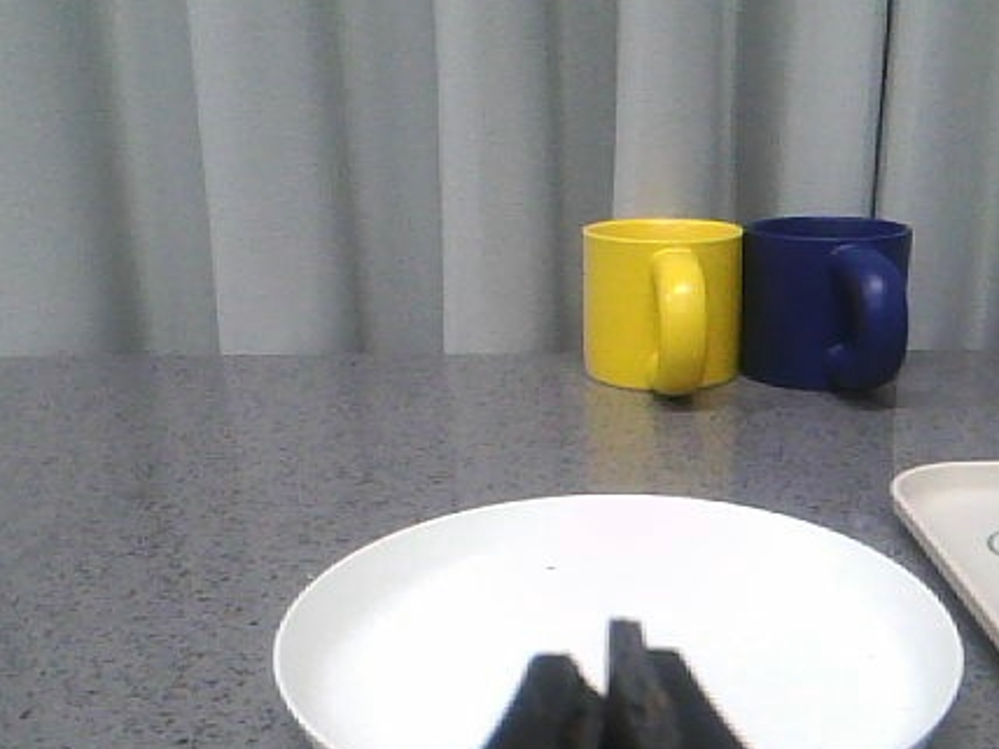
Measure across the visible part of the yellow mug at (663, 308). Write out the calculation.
Real size ≈ 8.3 cm
Edge pixels: (584, 308), (738, 308)
Size in pixels = 738 - 584 = 154 px
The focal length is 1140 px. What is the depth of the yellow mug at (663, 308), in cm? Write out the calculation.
Depth = focal length * real size / size in pixels = 1140 * 8.3 / 154 = 61.4 cm
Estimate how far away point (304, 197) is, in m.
0.67
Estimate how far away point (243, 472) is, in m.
0.49
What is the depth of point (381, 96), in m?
0.68
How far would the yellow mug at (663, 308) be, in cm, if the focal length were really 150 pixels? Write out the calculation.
Depth = focal length * real size / size in pixels = 150 * 8.3 / 154 = 8.1 cm
